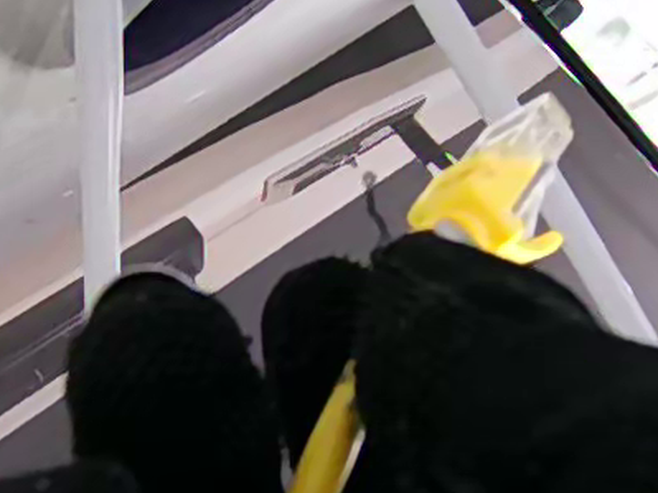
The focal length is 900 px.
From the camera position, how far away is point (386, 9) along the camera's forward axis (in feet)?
2.718

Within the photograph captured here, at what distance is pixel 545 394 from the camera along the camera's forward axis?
70 mm

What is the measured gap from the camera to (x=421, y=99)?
929 mm

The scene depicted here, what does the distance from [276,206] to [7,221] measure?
0.967ft

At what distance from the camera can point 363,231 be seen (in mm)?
797

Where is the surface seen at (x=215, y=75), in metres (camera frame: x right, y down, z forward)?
(-0.071, -0.105, 0.578)

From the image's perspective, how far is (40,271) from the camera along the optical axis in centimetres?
59.7

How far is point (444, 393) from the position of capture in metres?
0.078

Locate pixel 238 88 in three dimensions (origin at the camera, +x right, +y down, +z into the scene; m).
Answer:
(-0.065, -0.111, 0.663)

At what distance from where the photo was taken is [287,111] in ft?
2.647

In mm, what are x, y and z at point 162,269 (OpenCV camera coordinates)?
(-122, 18, 657)

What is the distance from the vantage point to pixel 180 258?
0.671 meters

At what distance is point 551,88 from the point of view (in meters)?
1.081
